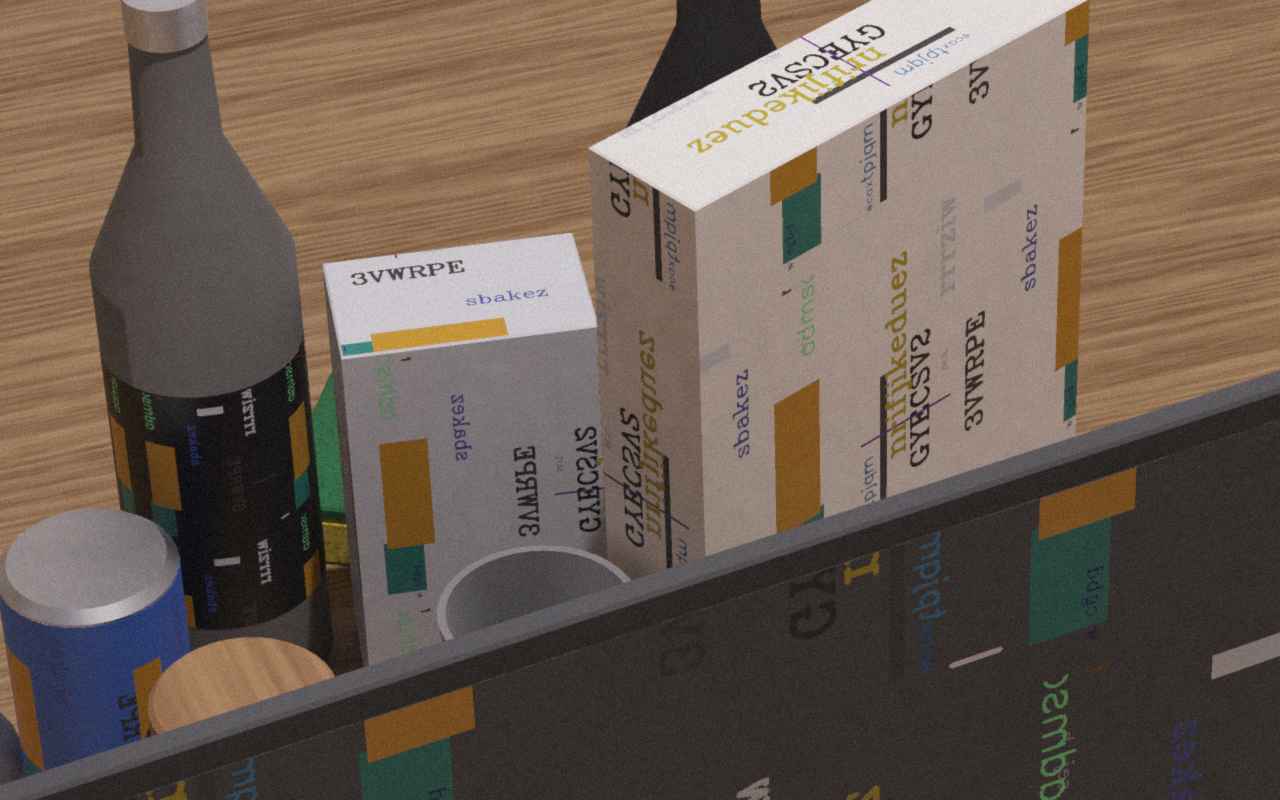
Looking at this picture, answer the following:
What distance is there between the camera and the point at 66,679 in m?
1.58

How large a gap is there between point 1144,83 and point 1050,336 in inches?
16.49

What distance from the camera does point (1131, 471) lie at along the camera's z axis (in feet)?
3.54

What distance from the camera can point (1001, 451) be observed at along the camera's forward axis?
165.7 cm

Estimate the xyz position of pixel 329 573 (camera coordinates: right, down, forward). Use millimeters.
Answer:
(-124, 69, 1769)

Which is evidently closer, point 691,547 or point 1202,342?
point 691,547

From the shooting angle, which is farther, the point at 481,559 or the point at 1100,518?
the point at 481,559

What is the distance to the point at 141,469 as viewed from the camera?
1645 millimetres

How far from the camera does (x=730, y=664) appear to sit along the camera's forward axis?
41.45 inches

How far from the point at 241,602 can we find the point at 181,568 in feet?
0.09

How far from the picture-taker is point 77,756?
160.0cm

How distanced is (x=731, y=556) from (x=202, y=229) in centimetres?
58.3

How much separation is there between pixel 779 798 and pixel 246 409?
1.887 feet

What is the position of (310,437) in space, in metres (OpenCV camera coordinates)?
(-0.124, 0.014, 1.666)

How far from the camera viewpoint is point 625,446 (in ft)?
5.14

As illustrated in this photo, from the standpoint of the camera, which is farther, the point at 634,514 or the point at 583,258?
the point at 583,258

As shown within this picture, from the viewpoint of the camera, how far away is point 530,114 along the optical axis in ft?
6.68

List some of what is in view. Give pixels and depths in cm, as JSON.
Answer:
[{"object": "bottle", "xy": [208, 353], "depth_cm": 160.4}]
